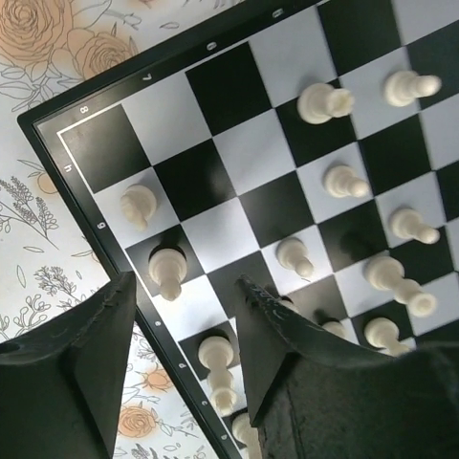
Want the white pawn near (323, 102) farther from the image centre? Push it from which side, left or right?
left
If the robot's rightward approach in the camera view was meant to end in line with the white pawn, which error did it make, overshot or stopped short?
stopped short
